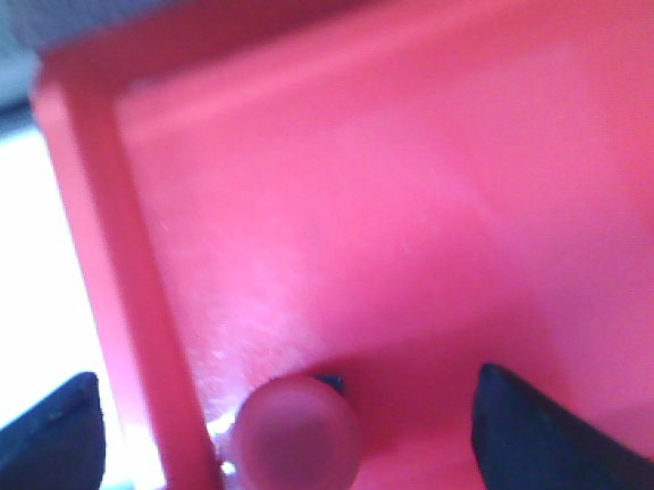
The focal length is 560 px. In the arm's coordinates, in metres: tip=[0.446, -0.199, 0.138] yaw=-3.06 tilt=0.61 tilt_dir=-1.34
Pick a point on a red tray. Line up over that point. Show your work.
Red tray: at (390, 195)
Where the gripper would land: (317, 408)
Error right in the image ~ 0.029 m
Error up in the image ~ 0.089 m
Image right, in the arm's axes = (cos(yaw), sin(yaw)) = (cos(-3.06), sin(-3.06)) = (-0.997, -0.082)
Image up, in the arm's axes = (-sin(yaw), cos(yaw)) = (0.082, -0.997)
Move = error right * image right + error up * image up = 0.029 * (-0.997, -0.082) + 0.089 * (0.082, -0.997) = (-0.022, -0.091) m
Goal = tip + move = (0.446, -0.199) + (-0.022, -0.091) = (0.424, -0.290) m
Distance to move = sqrt((-0.022)**2 + (-0.091)**2) = 0.094 m
Already lined up (within 0.02 m)? 0.094 >= 0.02, so no
